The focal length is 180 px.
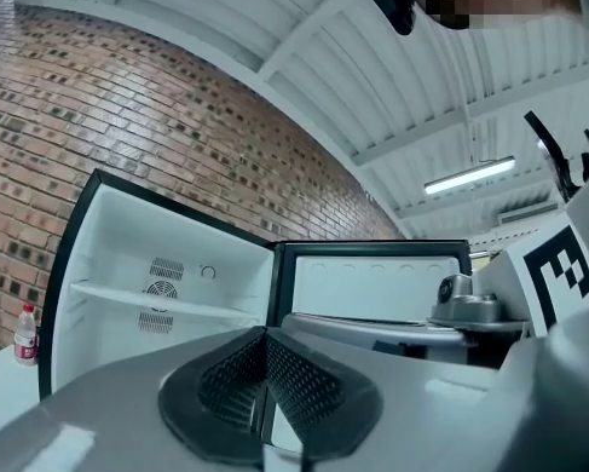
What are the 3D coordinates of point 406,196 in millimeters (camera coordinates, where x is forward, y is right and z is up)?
(2888, 1896, 658)

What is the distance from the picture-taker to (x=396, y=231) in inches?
114.73

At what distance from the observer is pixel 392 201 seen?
10.048 feet

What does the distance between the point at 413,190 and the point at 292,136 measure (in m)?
2.41

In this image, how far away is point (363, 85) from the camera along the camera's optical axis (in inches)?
54.40

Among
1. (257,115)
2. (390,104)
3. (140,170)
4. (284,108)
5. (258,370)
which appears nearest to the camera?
(258,370)

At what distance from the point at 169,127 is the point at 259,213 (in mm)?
586

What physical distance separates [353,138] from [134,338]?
7.930 ft

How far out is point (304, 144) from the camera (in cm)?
136.3

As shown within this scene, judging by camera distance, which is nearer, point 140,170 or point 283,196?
point 140,170

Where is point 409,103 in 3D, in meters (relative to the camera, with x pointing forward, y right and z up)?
(1.472, 1.168, 1.284)

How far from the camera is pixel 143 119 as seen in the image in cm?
53.5

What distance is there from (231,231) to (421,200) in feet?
11.63

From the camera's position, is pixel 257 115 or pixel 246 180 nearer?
pixel 246 180

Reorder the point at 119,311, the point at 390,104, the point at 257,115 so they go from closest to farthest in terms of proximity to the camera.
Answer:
the point at 119,311
the point at 257,115
the point at 390,104

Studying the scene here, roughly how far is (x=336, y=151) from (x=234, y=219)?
1.46 m

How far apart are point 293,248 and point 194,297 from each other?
304mm

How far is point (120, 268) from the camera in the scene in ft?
0.99

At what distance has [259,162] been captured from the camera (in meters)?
0.97

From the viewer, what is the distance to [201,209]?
671mm

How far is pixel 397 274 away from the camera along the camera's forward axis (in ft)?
1.09

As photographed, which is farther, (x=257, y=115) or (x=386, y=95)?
(x=386, y=95)

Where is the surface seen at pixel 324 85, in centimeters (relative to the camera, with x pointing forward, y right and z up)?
(141.5, 32.1, 136.2)
